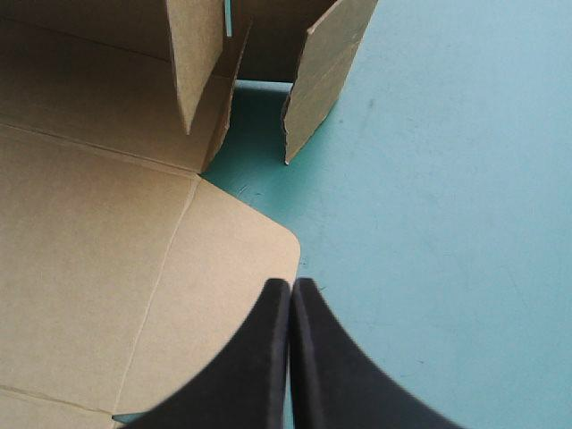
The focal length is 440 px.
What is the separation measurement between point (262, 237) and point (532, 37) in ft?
1.227

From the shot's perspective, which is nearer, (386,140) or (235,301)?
(235,301)

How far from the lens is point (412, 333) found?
333mm

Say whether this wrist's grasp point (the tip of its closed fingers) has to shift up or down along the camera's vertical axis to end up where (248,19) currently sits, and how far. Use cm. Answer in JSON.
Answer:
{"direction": "up", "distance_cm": 15.7}

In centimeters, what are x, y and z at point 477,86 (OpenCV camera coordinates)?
(19.2, -10.7, 44.3)

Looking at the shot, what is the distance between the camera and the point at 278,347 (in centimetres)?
8.4

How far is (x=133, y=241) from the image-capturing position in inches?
13.14

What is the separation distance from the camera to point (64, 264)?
1.054ft

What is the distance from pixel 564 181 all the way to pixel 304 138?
0.246 m

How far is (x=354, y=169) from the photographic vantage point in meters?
0.385

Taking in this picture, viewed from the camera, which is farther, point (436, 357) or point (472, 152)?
point (472, 152)

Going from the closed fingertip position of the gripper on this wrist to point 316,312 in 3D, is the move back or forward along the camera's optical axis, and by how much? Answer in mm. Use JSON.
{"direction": "back", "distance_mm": 24}

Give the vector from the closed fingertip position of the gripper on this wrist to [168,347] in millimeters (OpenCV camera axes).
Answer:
(-82, 74, 185)

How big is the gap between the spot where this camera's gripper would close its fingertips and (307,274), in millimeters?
221

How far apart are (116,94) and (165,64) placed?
0.052m

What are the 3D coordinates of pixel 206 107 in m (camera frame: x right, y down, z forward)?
(-0.069, -0.076, 0.388)

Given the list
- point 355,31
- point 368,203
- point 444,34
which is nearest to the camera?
point 355,31

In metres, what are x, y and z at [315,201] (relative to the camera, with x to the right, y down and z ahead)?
(0.025, 0.006, 0.367)

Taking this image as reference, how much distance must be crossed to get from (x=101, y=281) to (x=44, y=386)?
7.3 centimetres

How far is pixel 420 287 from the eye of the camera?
0.348m

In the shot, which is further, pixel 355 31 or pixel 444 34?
pixel 444 34

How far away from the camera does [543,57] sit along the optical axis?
1.547ft

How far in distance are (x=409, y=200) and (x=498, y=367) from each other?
14.2 cm

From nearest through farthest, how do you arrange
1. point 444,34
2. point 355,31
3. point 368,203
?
point 355,31, point 368,203, point 444,34

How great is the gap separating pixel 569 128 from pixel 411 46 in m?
0.174

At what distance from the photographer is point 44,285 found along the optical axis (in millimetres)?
313

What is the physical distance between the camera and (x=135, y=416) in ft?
0.941
